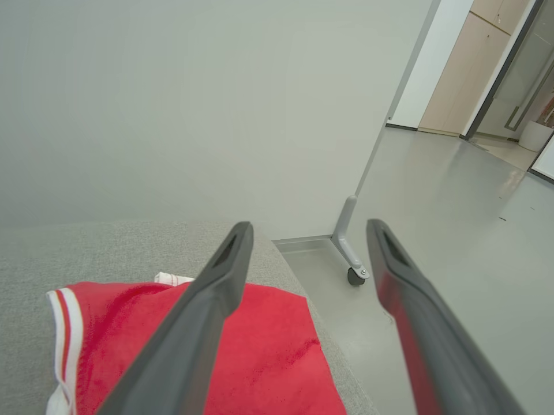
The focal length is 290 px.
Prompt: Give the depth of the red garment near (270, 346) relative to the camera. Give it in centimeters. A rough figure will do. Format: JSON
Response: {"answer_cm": 23}

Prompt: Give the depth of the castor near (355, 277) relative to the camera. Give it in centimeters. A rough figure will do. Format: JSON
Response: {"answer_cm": 88}

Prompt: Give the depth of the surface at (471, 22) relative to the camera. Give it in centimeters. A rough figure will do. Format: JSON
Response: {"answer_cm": 263}

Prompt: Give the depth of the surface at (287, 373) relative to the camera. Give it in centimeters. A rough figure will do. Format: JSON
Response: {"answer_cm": 22}

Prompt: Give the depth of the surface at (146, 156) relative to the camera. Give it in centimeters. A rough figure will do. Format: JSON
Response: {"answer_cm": 62}

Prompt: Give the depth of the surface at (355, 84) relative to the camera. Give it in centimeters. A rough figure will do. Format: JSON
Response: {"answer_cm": 70}

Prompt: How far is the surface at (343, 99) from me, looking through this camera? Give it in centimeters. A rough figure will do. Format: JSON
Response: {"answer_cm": 71}

